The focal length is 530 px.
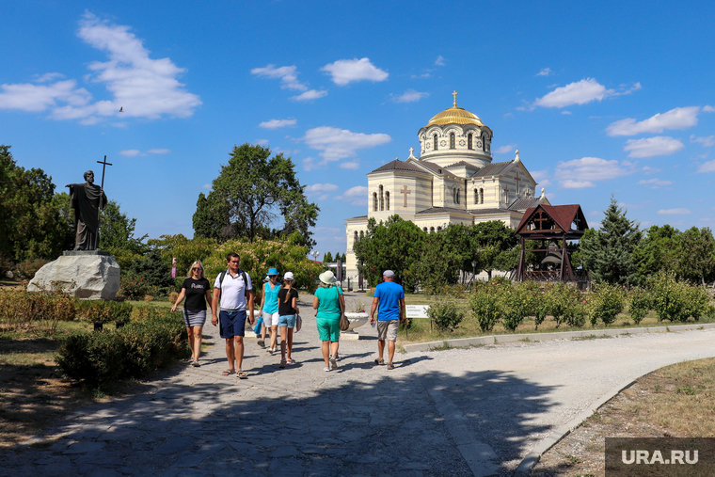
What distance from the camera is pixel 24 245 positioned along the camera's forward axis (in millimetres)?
34625

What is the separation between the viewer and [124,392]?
7324 millimetres

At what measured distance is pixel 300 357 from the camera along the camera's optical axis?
10633 millimetres

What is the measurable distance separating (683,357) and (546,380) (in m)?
4.23

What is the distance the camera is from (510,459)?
5.08m

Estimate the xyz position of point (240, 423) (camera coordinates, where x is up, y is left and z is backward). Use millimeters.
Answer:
(-2100, 1327, -6047)

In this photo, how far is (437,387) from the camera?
26.7 ft

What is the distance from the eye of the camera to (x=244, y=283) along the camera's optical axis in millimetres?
8594

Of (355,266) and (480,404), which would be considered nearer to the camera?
(480,404)

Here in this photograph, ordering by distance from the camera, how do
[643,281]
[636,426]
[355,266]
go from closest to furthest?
1. [636,426]
2. [643,281]
3. [355,266]

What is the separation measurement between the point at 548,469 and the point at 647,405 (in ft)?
9.59

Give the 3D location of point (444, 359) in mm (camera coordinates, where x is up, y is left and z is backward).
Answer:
(-2414, -1731, -10617)

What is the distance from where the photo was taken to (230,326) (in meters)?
8.41

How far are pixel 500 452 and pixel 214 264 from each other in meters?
16.0

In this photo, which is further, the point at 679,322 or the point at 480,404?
the point at 679,322

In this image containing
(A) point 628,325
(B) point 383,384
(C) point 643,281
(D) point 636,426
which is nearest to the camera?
(D) point 636,426

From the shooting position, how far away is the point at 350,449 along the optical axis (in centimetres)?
532

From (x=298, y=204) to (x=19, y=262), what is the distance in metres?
19.2

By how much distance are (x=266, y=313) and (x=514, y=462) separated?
691cm

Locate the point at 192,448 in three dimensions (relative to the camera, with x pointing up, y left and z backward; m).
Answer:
(-2.03, 1.60, -5.18)

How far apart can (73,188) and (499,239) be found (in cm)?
3797

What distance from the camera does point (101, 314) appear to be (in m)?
13.9

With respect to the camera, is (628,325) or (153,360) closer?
(153,360)
